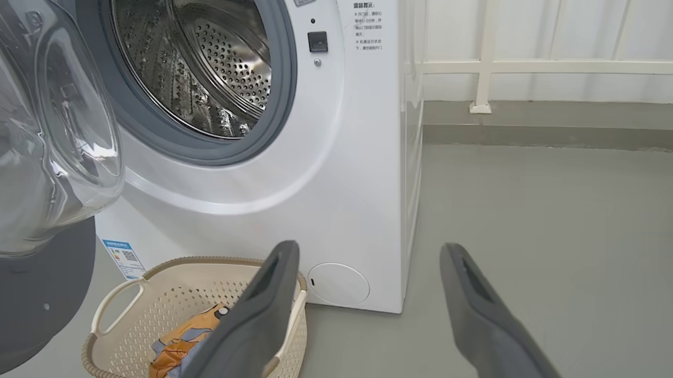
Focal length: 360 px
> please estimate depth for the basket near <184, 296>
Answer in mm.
616 mm
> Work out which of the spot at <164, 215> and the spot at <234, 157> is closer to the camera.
the spot at <234, 157>
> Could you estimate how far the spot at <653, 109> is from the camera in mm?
1073 mm
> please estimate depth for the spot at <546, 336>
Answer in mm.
532 mm
